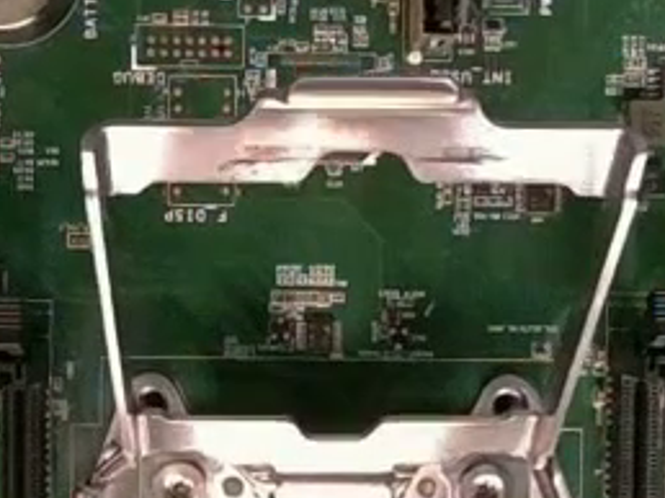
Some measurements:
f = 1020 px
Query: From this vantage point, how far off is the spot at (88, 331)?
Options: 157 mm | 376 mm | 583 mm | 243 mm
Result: 157 mm
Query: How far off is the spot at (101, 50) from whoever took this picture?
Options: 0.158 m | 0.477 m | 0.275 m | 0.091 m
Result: 0.158 m
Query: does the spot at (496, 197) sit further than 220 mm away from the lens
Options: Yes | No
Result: No
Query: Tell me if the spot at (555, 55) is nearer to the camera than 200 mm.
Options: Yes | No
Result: Yes
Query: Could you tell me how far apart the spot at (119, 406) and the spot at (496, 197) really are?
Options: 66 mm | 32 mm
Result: 66 mm
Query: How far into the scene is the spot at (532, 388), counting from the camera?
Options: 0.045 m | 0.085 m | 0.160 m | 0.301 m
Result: 0.160 m
